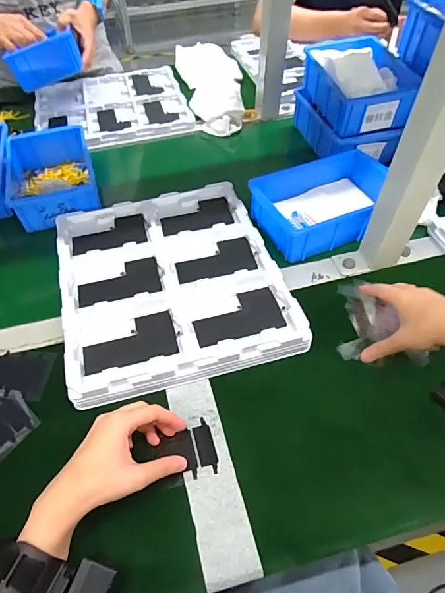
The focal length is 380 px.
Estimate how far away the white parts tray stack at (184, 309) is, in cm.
50.7
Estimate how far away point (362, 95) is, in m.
0.61
